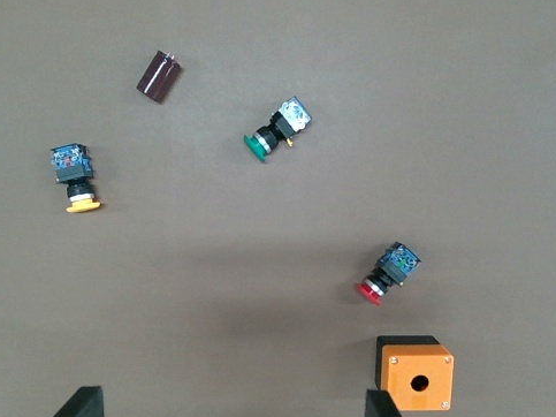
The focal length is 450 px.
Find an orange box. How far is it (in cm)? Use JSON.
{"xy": [414, 368], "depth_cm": 52.6}
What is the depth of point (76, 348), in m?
0.590
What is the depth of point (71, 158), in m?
0.523
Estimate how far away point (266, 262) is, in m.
0.568
